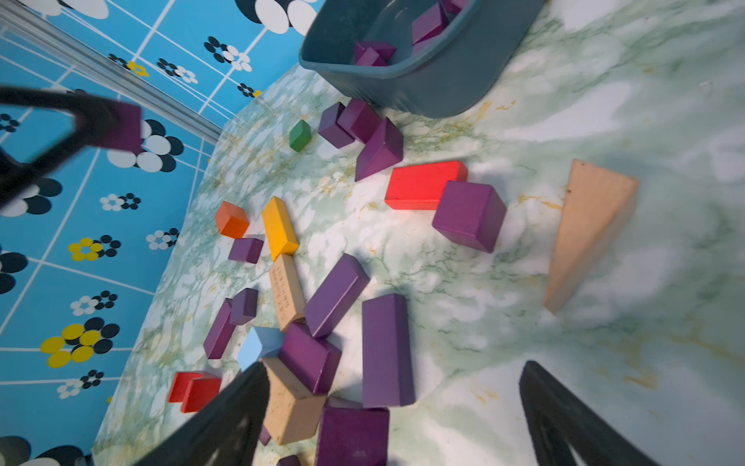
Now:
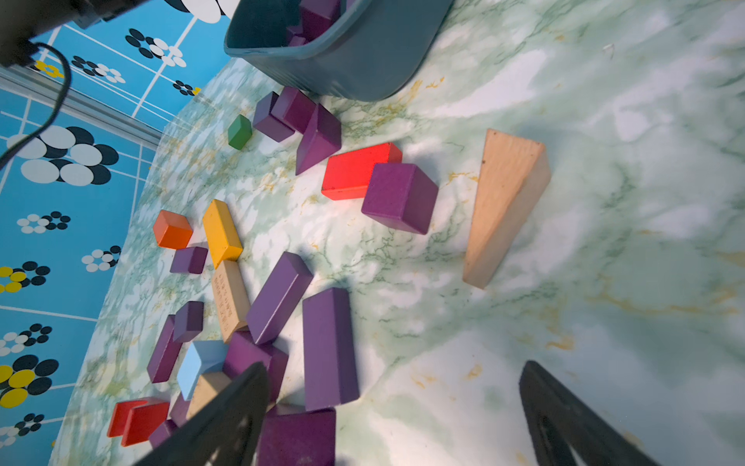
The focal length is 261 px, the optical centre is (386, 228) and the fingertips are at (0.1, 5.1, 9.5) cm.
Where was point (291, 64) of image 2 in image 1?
[366, 81]
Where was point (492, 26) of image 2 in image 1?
[572, 54]
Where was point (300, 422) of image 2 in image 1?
[357, 417]
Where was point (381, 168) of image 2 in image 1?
[455, 185]
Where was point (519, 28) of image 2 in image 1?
[602, 58]
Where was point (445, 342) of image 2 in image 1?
[510, 361]
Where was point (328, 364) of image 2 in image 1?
[388, 366]
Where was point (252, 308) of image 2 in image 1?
[309, 302]
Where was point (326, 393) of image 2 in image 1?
[384, 394]
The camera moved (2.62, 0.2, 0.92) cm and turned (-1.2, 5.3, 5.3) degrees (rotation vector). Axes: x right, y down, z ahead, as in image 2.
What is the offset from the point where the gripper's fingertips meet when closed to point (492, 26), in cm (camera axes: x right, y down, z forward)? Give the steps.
In image 1: (572, 54)
Lens distortion: small
Without the rotation = (572, 54) rotated by (1.2, -5.3, -5.3) degrees = (524, 41)
Disparity in x = 524 - 492 = 32 px
Pixels from centre = 524 - 386 = 138 px
Depth = (focal length × move right - pixels from centre × move ahead) / disparity = (261 × 2.62 - 138 × 0.92) / 32 = (683.82 - 126.96) / 32 = 556.86 / 32 = 17.4 cm
Right of the camera ≈ 7.0 cm
Down from the camera ≈ -12.6 cm
Offset = (right, down, depth) - fingertips = (7.0, -12.6, 17.4) - (0.1, 5.1, 9.5) = (6.9, -17.7, 7.9) cm
Between the fingers? no
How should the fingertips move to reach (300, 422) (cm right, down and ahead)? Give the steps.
In image 1: (357, 417)
Lens distortion: small
Without the rotation = (357, 417) rotated by (1.2, -5.3, -5.3) degrees = (350, 414)
Disparity in x = 350 - 300 = 50 px
Pixels from centre = 350 - 386 = -36 px
Depth = (focal length × move right - pixels from centre × move ahead) / disparity = (261 × 2.62 - (-36) × 0.92) / 50 = (683.82 - (-33.12)) / 50 = 716.94 / 50 = 14.3 cm
Right of the camera ≈ -4.8 cm
Down from the camera ≈ 10.0 cm
Offset = (right, down, depth) - fingertips = (-4.8, 10.0, 14.3) - (0.1, 5.1, 9.5) = (-4.9, 4.9, 4.8) cm
Between the fingers? no
